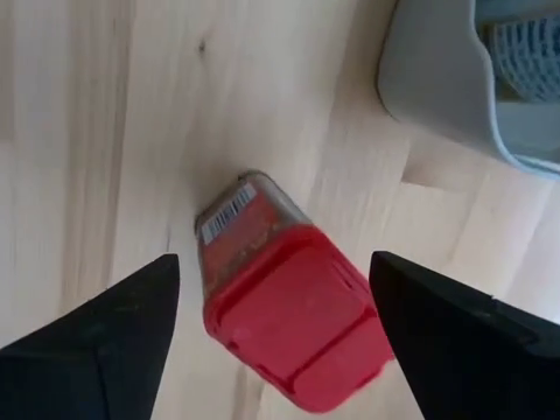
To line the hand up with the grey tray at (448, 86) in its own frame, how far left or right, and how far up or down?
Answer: 0.059 m right; 0.050 m up
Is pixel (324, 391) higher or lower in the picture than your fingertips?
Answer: lower
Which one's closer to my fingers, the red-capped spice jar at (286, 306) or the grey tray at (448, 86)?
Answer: red-capped spice jar
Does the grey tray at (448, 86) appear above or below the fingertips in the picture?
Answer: above
